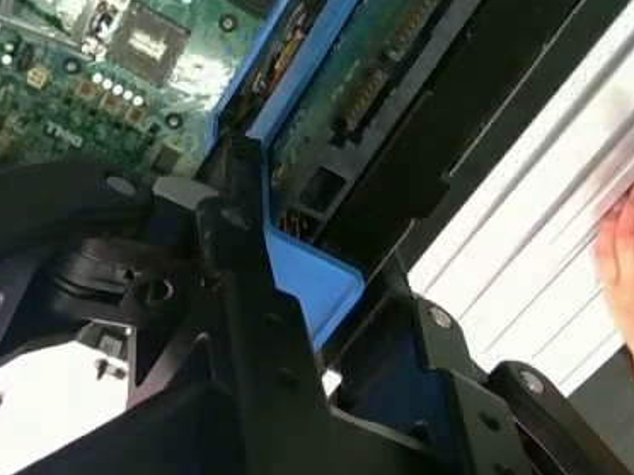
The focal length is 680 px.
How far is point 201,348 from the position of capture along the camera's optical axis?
0.090m

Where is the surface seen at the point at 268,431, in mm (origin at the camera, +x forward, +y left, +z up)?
(71, 5, -20)

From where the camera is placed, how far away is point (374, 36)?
12.2cm

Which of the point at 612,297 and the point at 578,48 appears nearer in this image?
the point at 578,48

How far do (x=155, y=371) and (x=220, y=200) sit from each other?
0.032 metres

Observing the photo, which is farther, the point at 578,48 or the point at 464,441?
the point at 578,48

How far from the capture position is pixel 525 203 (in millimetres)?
520

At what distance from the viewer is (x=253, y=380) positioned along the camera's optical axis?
7.7 cm

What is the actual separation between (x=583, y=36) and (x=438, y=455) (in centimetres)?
23.7

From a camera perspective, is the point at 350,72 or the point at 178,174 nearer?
the point at 350,72

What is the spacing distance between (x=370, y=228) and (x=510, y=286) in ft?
1.480

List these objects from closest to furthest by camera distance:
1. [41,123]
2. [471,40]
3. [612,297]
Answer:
[471,40], [41,123], [612,297]

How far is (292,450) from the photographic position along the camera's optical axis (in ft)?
0.231

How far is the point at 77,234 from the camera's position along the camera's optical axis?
0.096 m

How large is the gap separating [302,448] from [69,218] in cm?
4.7

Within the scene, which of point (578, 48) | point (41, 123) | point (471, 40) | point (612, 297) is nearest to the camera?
point (471, 40)

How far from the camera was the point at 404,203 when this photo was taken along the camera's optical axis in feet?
0.419

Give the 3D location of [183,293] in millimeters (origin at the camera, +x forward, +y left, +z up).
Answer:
(109, 22, -9)

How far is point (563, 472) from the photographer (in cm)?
10.8

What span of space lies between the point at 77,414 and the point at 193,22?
1.235ft

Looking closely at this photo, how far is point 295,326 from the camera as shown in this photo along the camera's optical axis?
0.296 feet

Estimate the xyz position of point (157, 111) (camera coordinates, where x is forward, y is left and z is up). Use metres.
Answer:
(0.448, 0.107, 0.085)

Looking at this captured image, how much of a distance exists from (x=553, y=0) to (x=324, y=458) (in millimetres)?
82
